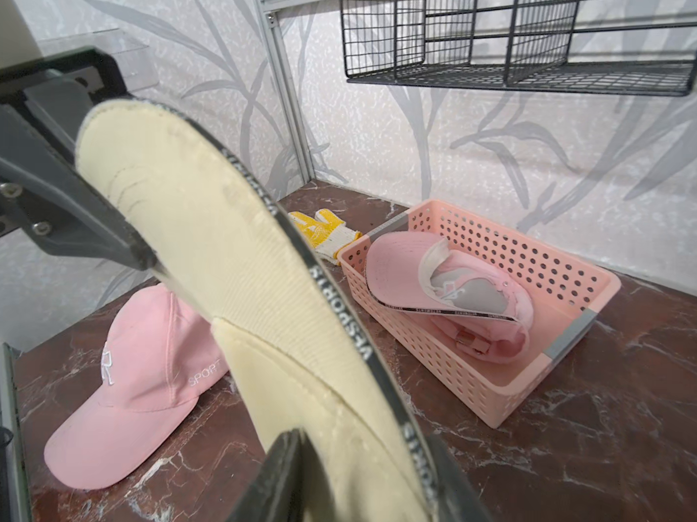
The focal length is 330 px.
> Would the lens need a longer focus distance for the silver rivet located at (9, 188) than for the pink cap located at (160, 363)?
No
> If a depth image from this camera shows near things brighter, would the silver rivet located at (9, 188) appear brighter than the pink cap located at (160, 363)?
Yes
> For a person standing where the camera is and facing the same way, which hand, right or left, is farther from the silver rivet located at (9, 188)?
Right
